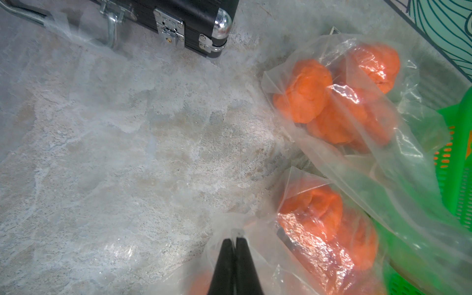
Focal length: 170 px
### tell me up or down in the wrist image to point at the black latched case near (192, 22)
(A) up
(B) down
(A) up

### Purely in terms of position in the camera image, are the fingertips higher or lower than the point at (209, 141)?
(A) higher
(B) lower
(B) lower

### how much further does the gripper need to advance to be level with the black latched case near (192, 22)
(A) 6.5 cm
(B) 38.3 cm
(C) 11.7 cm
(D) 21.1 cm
(C) 11.7 cm

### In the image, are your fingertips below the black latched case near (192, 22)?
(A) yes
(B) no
(A) yes

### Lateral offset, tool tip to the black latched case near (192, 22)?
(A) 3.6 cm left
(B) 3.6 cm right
(A) 3.6 cm left

